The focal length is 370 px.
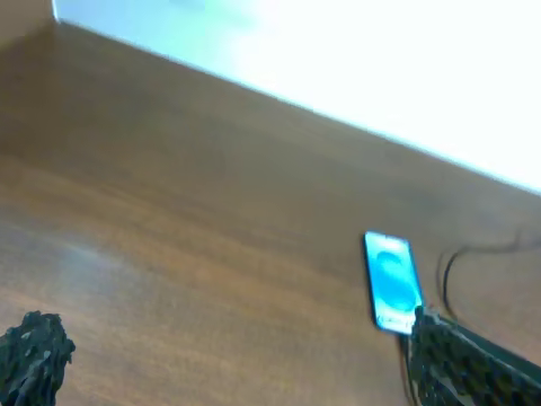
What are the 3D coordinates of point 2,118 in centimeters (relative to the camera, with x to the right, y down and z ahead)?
(-40.0, -12.6, 51.3)

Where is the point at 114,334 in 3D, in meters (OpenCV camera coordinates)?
(-0.161, 0.135, 0.364)

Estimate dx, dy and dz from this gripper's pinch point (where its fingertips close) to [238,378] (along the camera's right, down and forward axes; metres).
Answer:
(-0.025, 0.148, 0.281)

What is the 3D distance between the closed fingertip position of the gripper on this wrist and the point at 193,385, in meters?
0.31

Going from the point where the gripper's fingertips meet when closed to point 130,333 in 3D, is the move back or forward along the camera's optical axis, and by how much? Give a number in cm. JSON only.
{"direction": "forward", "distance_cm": 27.5}

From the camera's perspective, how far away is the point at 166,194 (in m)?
0.51

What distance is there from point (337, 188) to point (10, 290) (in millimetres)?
493

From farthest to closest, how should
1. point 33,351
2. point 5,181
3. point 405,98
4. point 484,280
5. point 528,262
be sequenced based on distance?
1. point 405,98
2. point 528,262
3. point 484,280
4. point 5,181
5. point 33,351

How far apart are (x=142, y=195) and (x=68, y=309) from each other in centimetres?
18.3

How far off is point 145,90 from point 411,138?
563mm

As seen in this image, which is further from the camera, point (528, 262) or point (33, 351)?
point (528, 262)

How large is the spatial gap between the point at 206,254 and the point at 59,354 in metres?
0.38

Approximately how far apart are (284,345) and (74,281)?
24.5 cm

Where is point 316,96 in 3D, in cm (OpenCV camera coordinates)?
(9.5, -22.6, 78.6)

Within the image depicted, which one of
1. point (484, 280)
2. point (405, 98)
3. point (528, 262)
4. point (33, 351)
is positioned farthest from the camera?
point (405, 98)

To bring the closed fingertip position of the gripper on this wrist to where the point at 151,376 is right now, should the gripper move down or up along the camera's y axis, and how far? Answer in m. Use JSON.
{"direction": "down", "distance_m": 0.137}

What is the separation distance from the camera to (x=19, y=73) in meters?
0.59

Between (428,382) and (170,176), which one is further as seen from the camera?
(170,176)

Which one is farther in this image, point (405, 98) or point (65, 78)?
point (405, 98)

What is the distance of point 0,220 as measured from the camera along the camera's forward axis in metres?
0.41

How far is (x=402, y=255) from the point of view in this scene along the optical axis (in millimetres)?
569

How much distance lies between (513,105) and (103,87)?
0.78 metres

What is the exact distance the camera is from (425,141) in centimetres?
81.9

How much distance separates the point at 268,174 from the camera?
2.014 ft

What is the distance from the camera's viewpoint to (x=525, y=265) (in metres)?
0.66

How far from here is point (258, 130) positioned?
27.16 inches

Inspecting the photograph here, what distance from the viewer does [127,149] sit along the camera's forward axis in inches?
21.68
